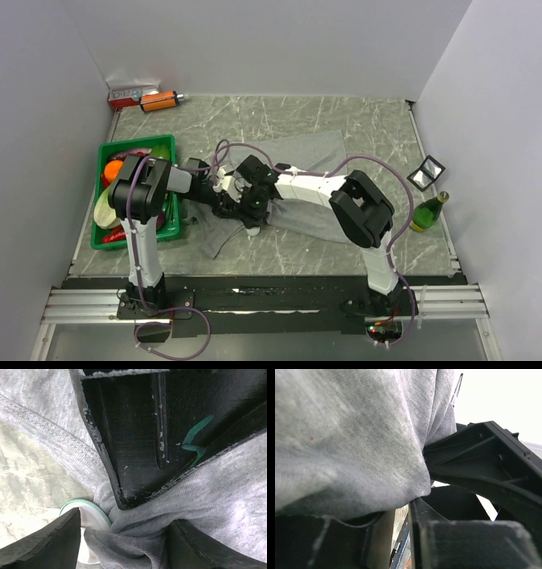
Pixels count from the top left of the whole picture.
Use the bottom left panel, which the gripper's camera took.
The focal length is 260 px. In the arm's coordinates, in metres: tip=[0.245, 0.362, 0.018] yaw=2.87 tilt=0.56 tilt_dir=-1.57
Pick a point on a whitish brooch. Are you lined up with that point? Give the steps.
Whitish brooch: at (89, 520)
Going straight down, the gripper lands at: (121, 513)
Offset right in the picture ≈ -0.021 m
Offset up in the picture ≈ -0.007 m
Picture right, in the arm's axes = (cos(yaw), sin(yaw)) = (cos(2.87), sin(2.87)) = (-0.963, 0.268)
Picture up, in the arm's axes = (-sin(yaw), cos(yaw)) = (-0.268, -0.963)
Move = offset right * picture right + offset up * picture up = -0.021 * (-0.963, 0.268) + (-0.007) * (-0.268, -0.963) = (0.022, 0.001) m
Target = tip + move = (0.245, 0.362) + (0.022, 0.001) = (0.267, 0.363) m
Length of the move = sqrt(0.022^2 + 0.001^2) = 0.022 m
Lined up (within 0.02 m)? 0.022 >= 0.02, so no
